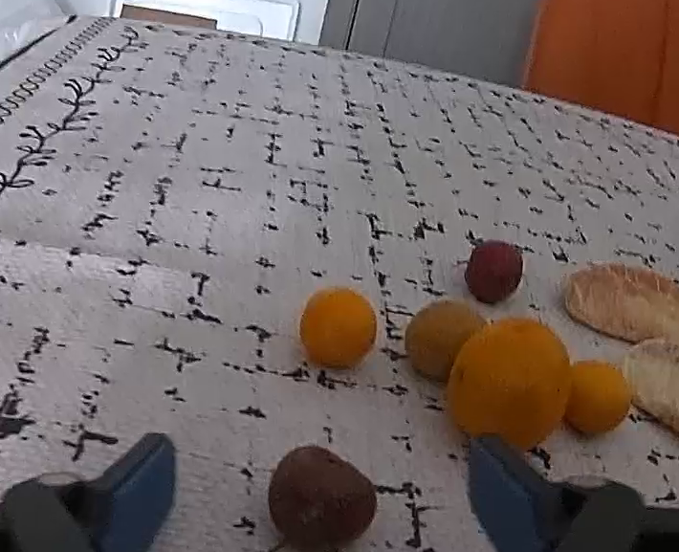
Depth to pixel <624, 123>, please. No need to be exact. Reply in plain English.
Answer: Close to 584 millimeters.
Depth estimate for pixel <621, 540>, please. No need to be exact. Reply in plain English.
Answer: Maybe 80 millimeters.
Quick one: depth of the dark fruit at <323, 501>? No need to be exact. Reply in plain English.
Answer: Depth: 156 millimeters.
Estimate how far from the lens pixel <264, 253> is. No need to be exact. Reply in plain English.
Answer: That's 271 millimeters.
Distance of pixel <88, 242> from camera < 600 millimeters? (yes/no)
Answer: yes
